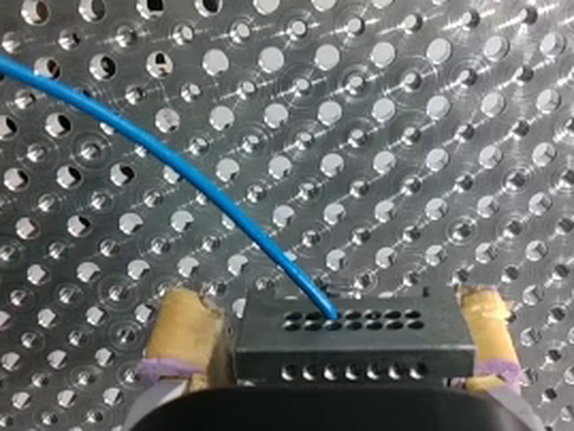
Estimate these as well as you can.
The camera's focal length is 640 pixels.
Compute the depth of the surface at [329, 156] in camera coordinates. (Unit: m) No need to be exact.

about 0.26 meters

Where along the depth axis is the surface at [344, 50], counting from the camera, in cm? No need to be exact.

about 24 centimeters

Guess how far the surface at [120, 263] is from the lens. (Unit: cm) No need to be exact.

about 27 centimeters

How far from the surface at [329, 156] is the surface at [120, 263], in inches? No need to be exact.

about 4 inches

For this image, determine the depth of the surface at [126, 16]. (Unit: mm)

about 236 millimeters

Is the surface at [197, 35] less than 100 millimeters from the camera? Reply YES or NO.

NO

